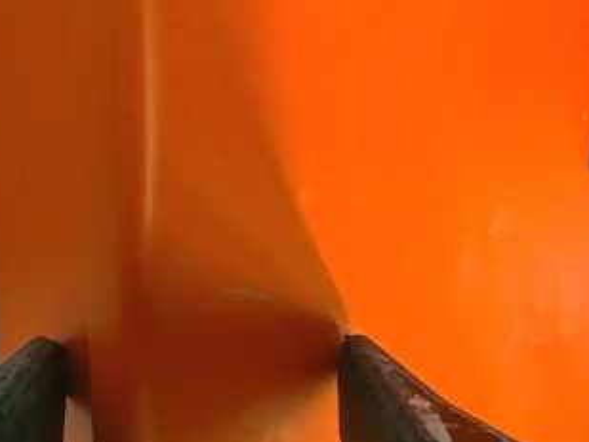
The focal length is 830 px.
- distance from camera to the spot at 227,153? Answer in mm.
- 121 millimeters
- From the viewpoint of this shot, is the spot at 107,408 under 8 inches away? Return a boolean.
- true
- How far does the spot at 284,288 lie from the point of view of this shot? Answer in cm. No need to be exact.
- 14 centimeters
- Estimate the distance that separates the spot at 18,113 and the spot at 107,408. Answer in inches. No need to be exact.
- 2 inches
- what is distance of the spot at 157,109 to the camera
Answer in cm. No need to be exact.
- 11 centimeters
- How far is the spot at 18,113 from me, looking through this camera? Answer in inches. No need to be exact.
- 5 inches
